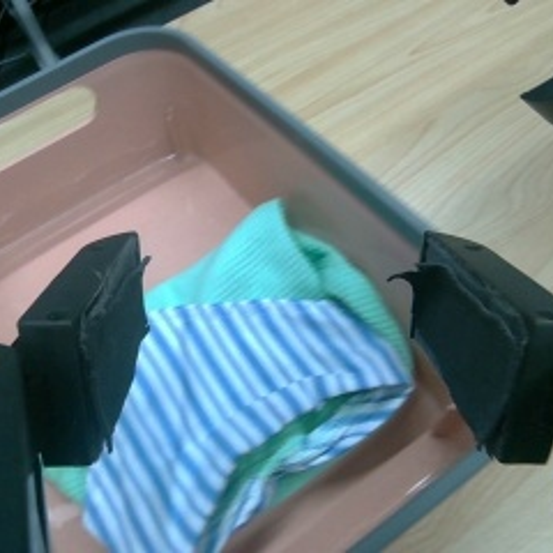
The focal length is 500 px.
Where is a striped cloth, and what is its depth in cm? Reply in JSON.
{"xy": [245, 362], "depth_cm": 21.9}
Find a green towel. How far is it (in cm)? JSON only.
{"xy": [270, 263], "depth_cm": 23.9}
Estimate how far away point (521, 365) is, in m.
0.074
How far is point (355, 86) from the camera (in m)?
0.358
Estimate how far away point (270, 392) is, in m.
0.205
